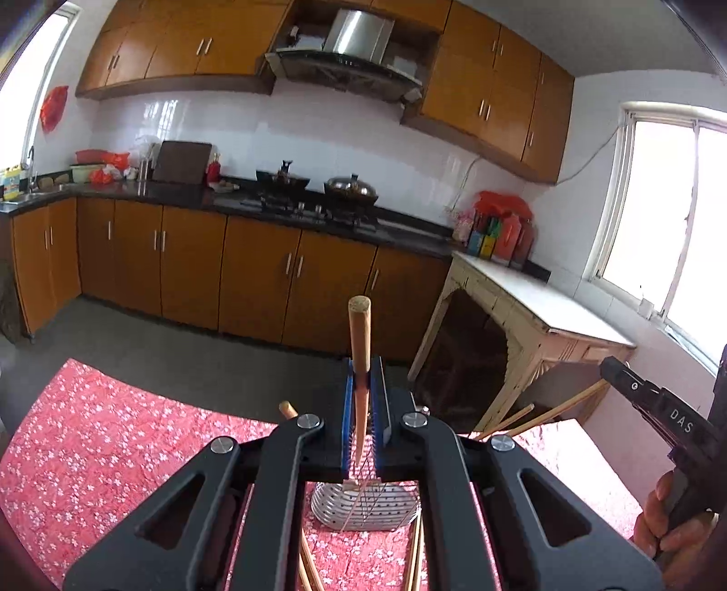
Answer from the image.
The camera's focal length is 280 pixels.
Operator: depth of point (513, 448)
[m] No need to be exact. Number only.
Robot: 0.06
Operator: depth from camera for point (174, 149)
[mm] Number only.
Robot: 1363
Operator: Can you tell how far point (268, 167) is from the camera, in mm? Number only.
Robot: 1594
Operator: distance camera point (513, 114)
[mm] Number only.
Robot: 1283
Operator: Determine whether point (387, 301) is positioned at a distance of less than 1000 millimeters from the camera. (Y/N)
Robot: N
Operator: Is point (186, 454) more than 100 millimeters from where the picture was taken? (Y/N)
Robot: Y
